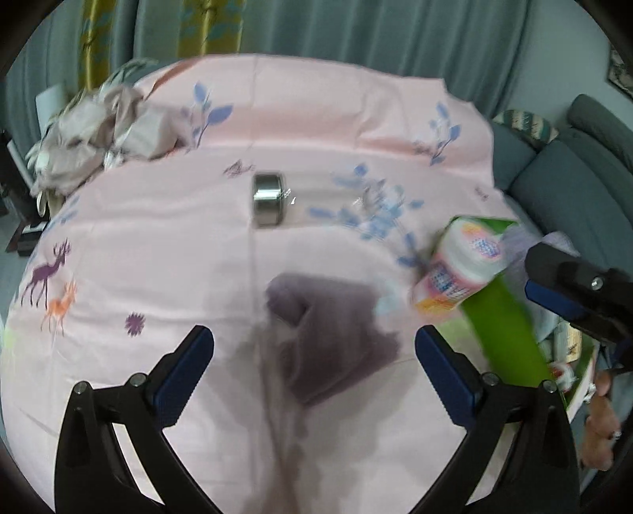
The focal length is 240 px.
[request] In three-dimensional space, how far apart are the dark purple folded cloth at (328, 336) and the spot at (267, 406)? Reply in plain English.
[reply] The segment joining the dark purple folded cloth at (328, 336) and the spot at (267, 406) has a length of 7.5cm.
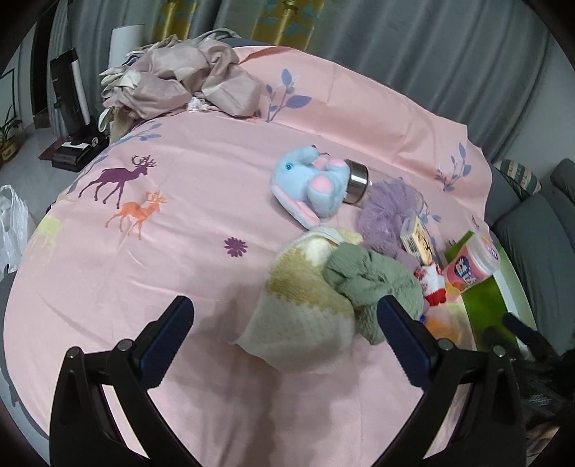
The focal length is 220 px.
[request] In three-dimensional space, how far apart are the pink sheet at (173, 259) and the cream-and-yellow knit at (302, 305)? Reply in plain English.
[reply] The segment joining the pink sheet at (173, 259) and the cream-and-yellow knit at (302, 305) has a length of 12.9cm.
